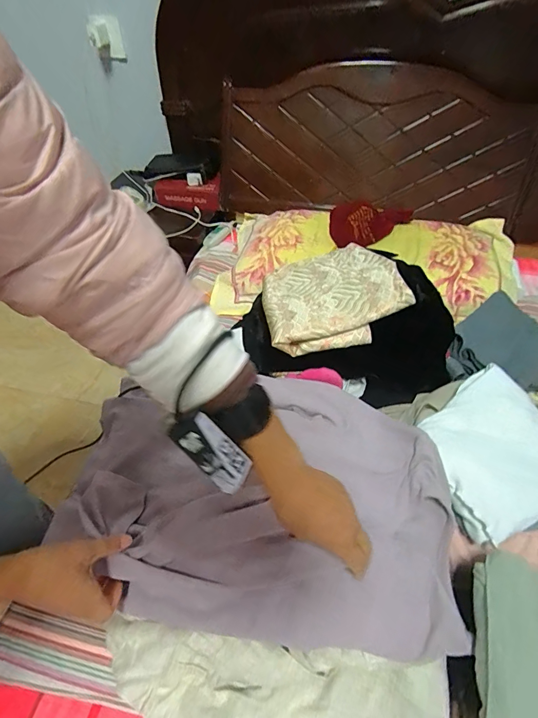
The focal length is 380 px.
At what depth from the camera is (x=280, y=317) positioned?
662 mm

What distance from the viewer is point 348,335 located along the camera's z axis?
638 millimetres

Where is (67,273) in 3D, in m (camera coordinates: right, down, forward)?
(-0.123, -0.052, 0.234)

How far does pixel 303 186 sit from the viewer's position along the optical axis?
1.093 m

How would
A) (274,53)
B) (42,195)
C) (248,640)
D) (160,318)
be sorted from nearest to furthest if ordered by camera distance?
1. (42,195)
2. (160,318)
3. (248,640)
4. (274,53)

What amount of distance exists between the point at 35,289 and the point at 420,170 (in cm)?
108.8

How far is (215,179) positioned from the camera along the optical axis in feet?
3.794

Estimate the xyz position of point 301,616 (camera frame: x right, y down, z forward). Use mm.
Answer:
(35, 276, 412)

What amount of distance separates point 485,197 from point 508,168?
0.276ft

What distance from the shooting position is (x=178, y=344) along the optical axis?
309 millimetres

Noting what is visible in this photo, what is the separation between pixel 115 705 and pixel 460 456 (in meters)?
0.527

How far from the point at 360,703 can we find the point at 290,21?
1.189 m

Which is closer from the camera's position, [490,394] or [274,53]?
[490,394]

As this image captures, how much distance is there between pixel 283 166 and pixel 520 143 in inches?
23.87

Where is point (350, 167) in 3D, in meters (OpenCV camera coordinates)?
(0.232, -0.547, 1.097)

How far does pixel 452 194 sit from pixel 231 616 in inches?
43.02

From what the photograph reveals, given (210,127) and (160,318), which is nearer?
(160,318)

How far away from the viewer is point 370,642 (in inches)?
16.57

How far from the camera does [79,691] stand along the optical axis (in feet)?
1.540

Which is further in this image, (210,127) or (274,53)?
(210,127)

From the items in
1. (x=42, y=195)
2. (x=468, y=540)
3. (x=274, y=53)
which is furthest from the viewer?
(x=274, y=53)

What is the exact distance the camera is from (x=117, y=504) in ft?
1.732

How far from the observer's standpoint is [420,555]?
0.464 meters
